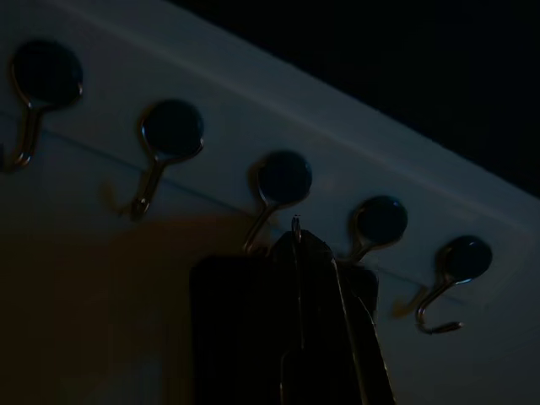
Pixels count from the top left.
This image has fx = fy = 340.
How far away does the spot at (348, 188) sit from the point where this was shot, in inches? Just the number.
5.1
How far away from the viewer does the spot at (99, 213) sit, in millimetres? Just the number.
118
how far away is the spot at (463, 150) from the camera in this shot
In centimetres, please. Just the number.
13.7
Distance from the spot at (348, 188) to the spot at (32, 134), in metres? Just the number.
0.108
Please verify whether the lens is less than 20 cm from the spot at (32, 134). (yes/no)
yes
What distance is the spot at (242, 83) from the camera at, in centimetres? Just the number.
11.8
